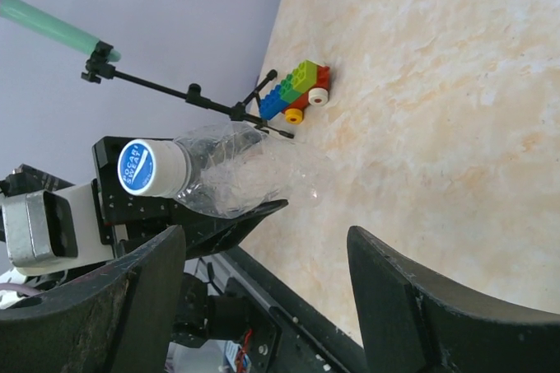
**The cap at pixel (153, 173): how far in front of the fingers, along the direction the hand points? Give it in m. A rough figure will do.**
0.04 metres

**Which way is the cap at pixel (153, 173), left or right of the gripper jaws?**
left

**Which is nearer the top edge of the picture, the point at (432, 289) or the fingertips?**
the fingertips

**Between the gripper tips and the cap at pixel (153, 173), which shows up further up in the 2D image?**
the cap at pixel (153, 173)

